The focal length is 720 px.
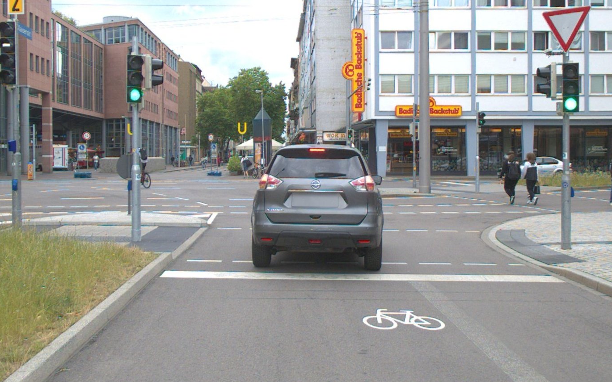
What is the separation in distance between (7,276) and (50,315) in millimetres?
544

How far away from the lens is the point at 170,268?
9.83 m

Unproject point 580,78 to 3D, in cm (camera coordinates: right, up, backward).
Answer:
(1878, 735, -4928)

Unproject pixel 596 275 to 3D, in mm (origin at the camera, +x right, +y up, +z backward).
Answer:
(3688, -1028, -9268)

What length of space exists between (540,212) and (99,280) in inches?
622

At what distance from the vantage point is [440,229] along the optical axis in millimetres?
16083

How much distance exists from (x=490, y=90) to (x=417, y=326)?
44562 mm

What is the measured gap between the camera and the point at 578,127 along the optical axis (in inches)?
2195

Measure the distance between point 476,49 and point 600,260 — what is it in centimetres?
4018

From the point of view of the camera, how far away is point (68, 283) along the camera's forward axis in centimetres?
740

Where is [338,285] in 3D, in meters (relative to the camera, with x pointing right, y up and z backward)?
(0.40, -1.11, -8.98)

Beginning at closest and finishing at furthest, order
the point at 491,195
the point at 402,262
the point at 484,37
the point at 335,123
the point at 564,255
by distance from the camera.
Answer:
1. the point at 402,262
2. the point at 564,255
3. the point at 491,195
4. the point at 484,37
5. the point at 335,123

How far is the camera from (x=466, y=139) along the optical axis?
49.6 metres

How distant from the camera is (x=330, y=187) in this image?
29.8 feet

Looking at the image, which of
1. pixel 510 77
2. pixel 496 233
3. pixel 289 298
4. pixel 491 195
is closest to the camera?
pixel 289 298

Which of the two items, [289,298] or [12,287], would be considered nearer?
[12,287]

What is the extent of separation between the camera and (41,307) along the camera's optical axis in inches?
245

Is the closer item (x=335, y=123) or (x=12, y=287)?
(x=12, y=287)

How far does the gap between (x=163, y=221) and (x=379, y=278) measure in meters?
7.41

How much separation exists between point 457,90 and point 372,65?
6.08 metres

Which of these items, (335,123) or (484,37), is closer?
(484,37)

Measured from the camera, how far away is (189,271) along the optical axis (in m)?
9.59

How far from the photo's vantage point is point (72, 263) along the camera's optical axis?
797 centimetres
